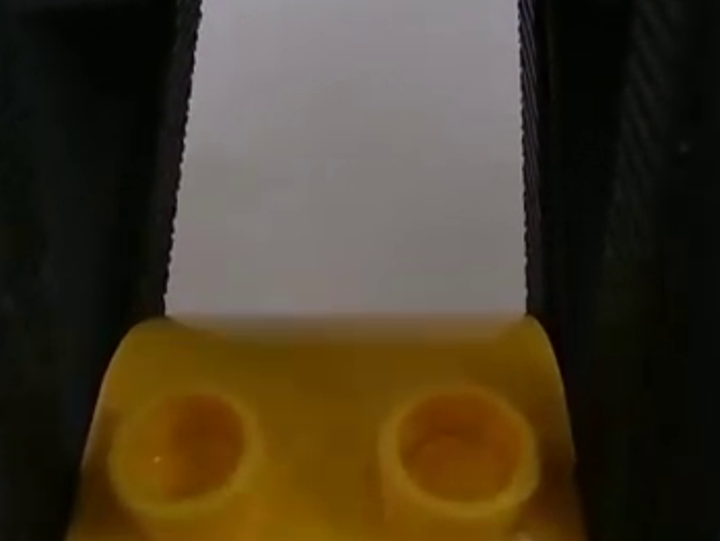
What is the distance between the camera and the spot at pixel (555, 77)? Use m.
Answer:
The spot at pixel (555, 77) sits about 0.078m away.
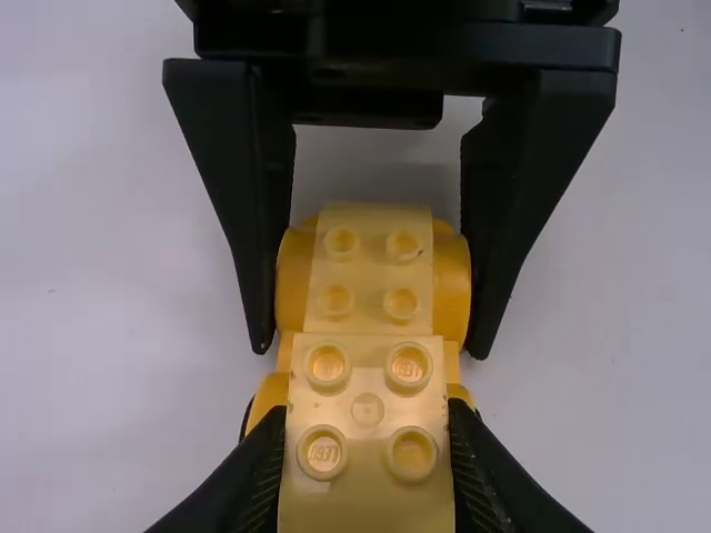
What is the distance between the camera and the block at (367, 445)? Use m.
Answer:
The block at (367, 445) sits about 0.082m away.
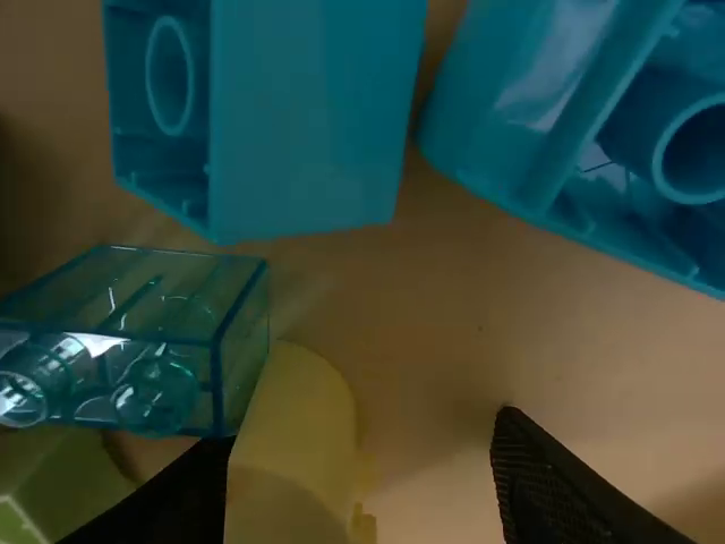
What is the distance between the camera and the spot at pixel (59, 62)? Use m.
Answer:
The spot at pixel (59, 62) sits about 0.071m away.
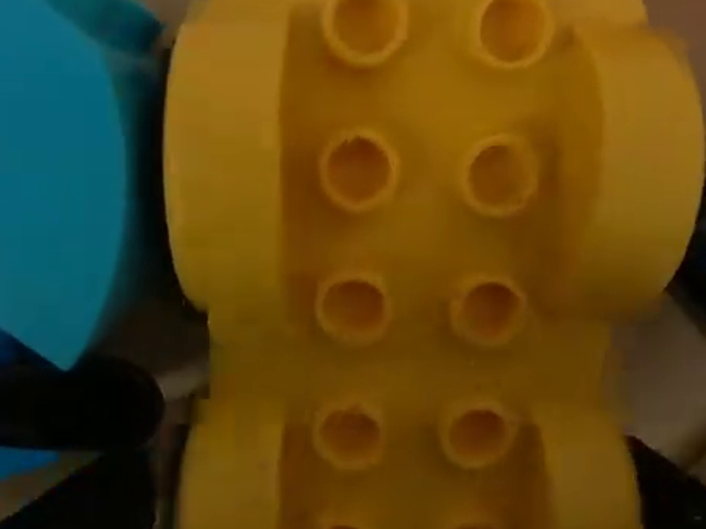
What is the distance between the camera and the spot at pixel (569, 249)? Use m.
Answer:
The spot at pixel (569, 249) sits about 0.067m away.
